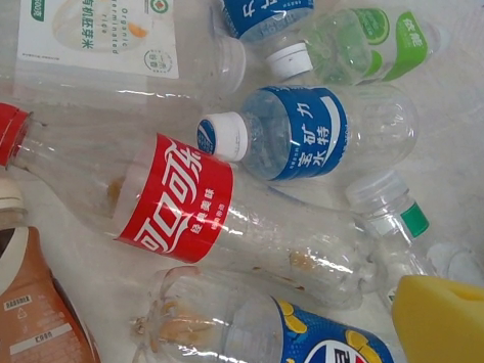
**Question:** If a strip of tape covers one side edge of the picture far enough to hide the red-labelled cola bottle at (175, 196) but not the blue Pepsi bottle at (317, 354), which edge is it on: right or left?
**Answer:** left

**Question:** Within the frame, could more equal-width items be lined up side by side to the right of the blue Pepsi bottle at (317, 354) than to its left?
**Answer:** no

